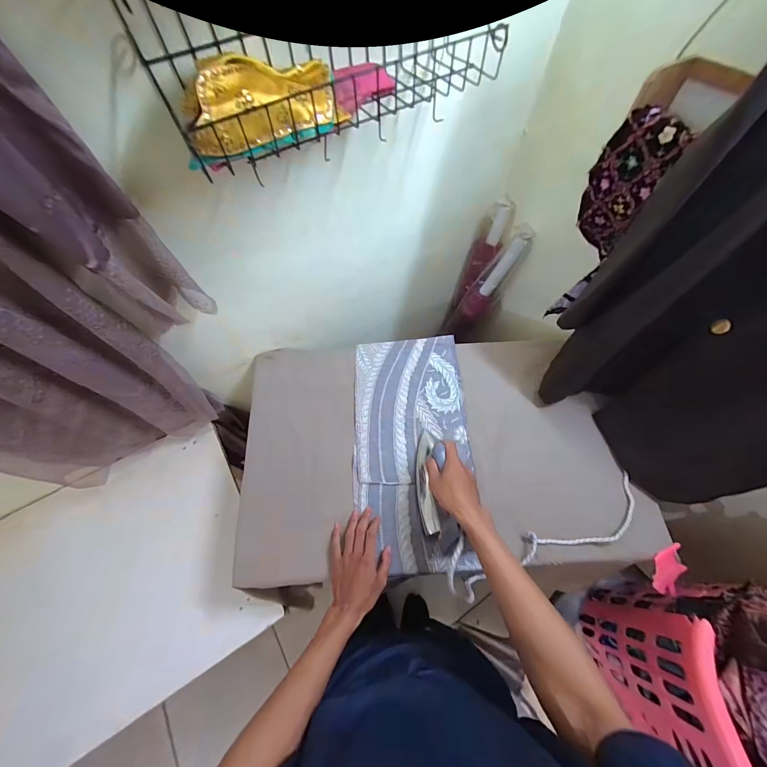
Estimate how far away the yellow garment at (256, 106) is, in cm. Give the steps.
Endpoints: (184, 121), (332, 76)
Real span ≈ 16.4 cm
Span in the image = √((332 - 184)² + (121 - 76)²) = 155 px
Focal length ≈ 330 px
Depth = focal length × real span / span in the image = 330 × 16.4 / 155 = 34.9 cm
